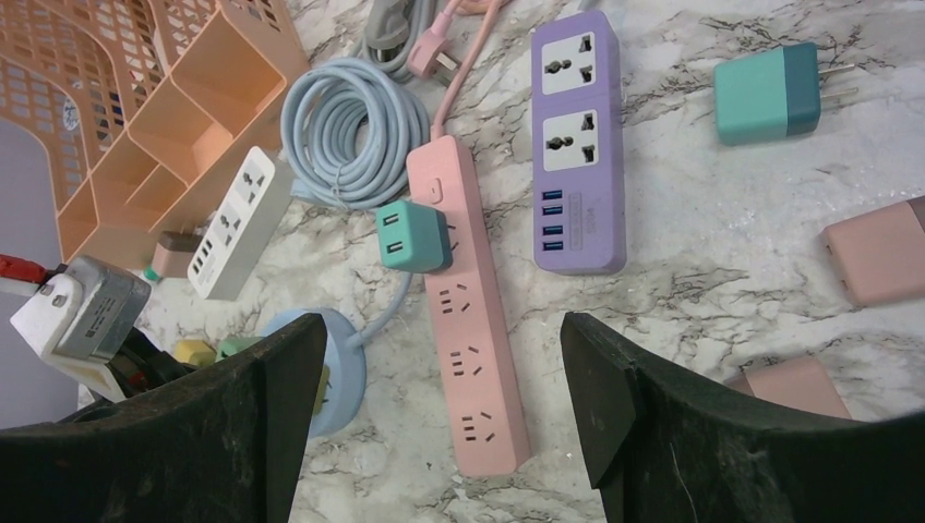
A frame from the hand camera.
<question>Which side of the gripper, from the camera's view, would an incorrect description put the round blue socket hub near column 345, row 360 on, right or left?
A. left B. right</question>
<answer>B</answer>
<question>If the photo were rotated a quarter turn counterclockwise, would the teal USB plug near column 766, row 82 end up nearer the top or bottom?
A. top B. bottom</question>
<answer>A</answer>
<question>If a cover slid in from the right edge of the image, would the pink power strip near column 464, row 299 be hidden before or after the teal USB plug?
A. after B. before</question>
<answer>A</answer>
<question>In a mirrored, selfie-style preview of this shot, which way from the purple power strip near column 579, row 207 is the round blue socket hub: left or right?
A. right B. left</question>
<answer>A</answer>
